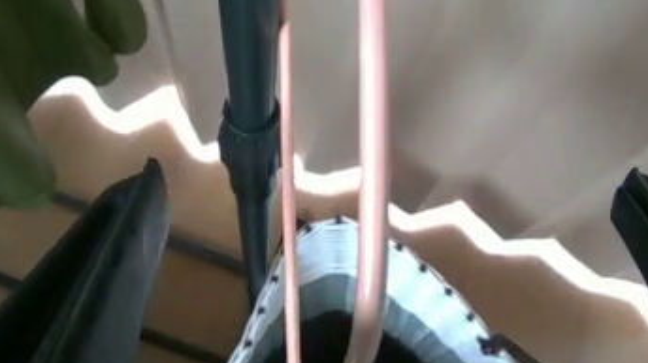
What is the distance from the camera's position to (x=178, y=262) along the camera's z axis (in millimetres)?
1021

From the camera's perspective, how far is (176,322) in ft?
3.261

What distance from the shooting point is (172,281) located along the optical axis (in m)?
1.012

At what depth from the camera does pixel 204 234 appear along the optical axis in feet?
3.393

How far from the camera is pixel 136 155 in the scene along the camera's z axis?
105.5 cm

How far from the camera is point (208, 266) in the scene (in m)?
1.020
